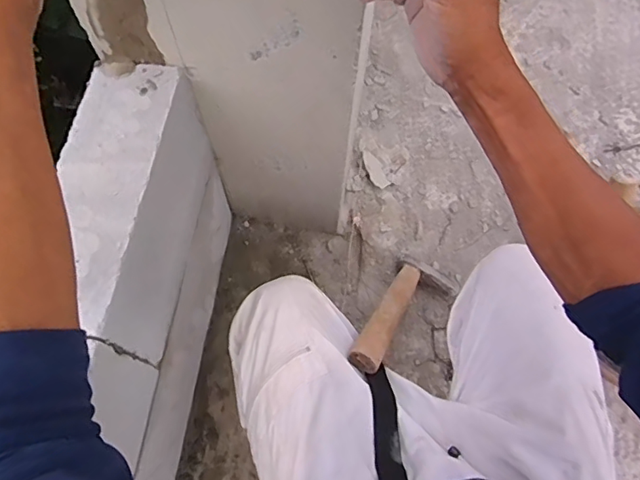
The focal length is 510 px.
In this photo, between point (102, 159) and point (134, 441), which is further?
point (134, 441)

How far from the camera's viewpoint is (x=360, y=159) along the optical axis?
3.359 ft

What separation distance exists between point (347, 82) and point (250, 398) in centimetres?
39.2

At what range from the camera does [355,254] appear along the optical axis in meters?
0.96

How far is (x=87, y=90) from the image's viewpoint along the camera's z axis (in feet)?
1.89

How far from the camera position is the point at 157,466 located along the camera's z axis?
0.71 m

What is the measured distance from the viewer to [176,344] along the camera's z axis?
71.6cm

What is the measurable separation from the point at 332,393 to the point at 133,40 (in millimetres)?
458

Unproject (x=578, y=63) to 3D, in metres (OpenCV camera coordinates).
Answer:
(0.598, -0.409, 1.178)

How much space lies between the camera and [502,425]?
551mm

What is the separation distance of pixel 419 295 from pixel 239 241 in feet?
1.17

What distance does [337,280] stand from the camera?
0.95 metres

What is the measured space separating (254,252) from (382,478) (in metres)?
0.52

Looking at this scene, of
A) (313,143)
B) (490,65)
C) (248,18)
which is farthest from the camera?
(313,143)

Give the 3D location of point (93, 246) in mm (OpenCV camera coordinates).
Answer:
(-226, 7, 507)

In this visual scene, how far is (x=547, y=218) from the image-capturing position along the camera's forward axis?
1.293 feet

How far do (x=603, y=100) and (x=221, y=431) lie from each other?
1055 millimetres

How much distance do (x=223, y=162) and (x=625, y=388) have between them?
0.61 meters

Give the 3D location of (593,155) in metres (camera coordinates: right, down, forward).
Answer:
(0.580, -0.180, 1.081)

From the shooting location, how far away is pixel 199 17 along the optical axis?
50.9cm

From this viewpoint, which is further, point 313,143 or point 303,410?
point 313,143

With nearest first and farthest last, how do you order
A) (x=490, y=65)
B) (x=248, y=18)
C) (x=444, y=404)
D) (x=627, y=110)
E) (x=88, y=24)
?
(x=490, y=65) < (x=248, y=18) < (x=88, y=24) < (x=444, y=404) < (x=627, y=110)

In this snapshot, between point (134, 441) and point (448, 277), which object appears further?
point (448, 277)
